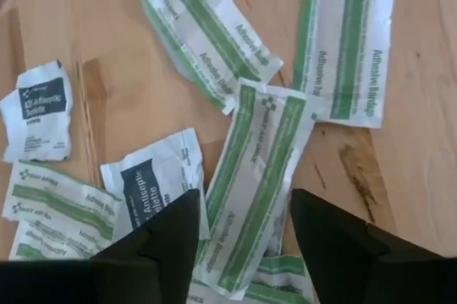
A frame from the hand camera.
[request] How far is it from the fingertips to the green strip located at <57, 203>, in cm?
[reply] 11.0
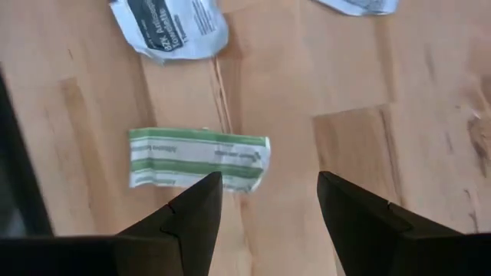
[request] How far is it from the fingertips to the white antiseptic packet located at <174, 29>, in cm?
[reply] 9.6
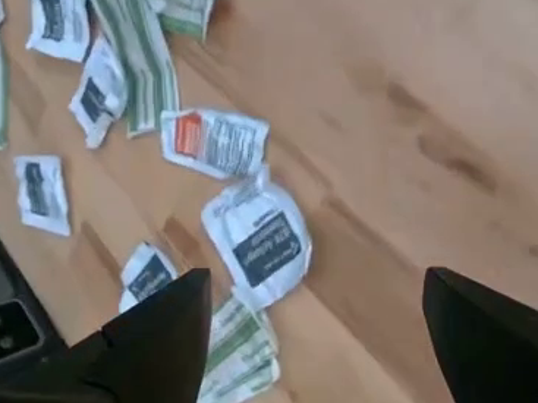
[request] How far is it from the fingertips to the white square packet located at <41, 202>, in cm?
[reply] 26.8
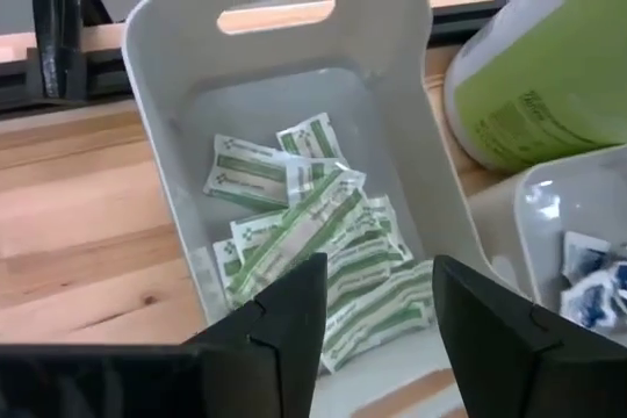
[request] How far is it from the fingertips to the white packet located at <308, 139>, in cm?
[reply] 13.0
